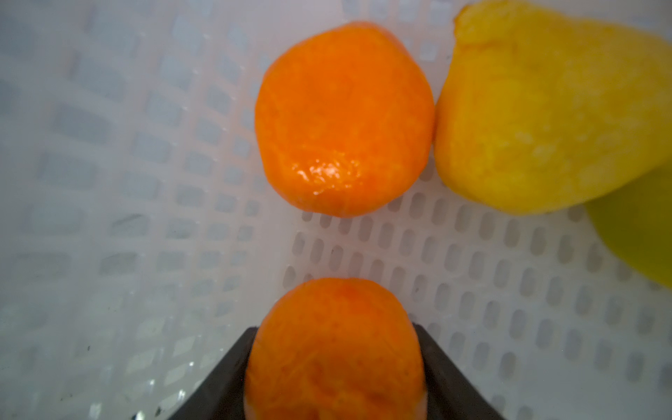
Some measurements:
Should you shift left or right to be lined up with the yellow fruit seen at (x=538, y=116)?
Right.
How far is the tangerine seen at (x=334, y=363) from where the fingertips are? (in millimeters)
34 mm.
